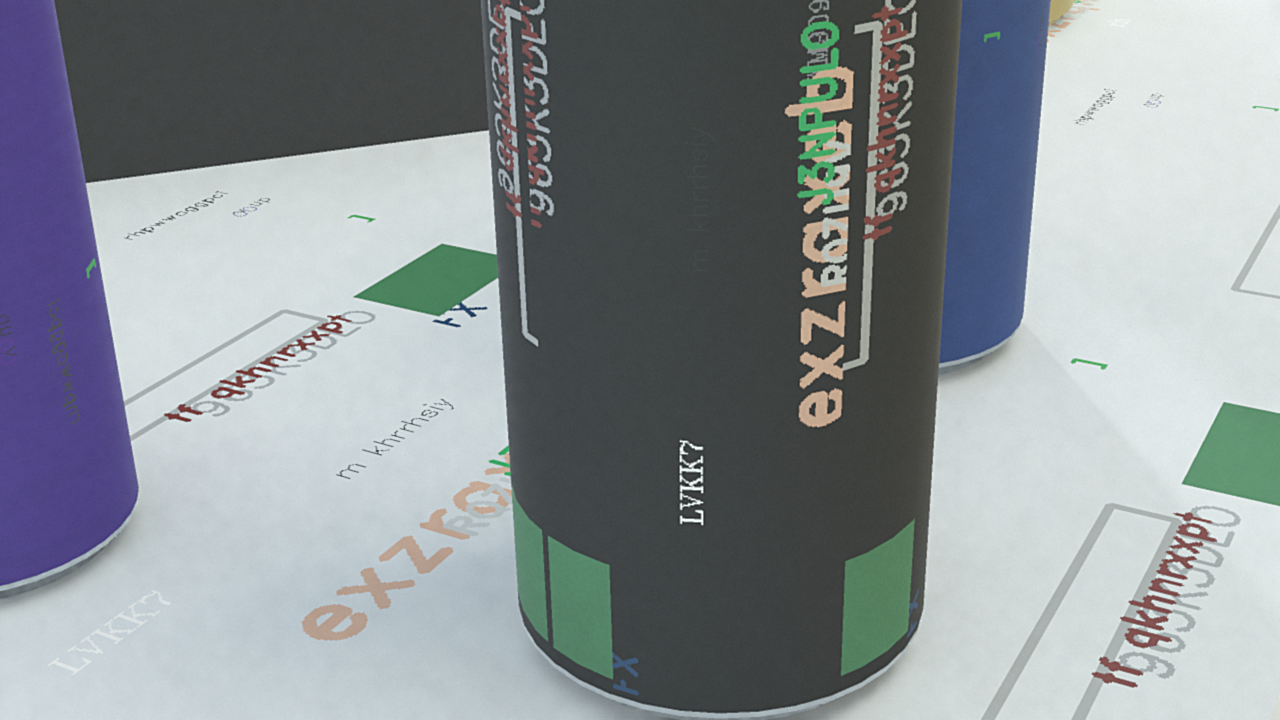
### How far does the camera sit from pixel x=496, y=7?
224 mm

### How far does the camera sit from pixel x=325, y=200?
458 mm

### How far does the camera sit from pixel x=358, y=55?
485 mm

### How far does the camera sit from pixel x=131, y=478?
306 mm

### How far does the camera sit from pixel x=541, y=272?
233 mm

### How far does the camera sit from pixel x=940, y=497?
314 mm

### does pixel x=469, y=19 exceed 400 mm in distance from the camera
yes

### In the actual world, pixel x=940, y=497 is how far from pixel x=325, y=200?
212 mm

